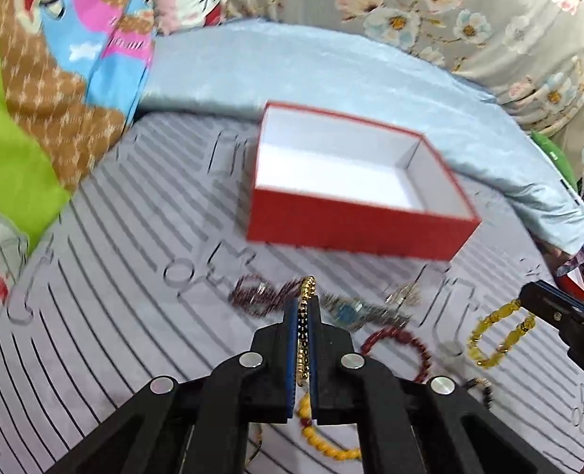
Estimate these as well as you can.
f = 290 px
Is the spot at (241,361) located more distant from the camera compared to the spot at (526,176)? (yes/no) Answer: No
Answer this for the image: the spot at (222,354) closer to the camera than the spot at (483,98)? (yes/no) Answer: Yes
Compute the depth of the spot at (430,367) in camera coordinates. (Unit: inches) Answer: 8.2
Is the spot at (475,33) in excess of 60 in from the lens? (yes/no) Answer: No
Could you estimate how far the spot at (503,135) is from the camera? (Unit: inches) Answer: 26.8
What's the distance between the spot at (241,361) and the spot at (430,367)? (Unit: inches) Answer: 8.0
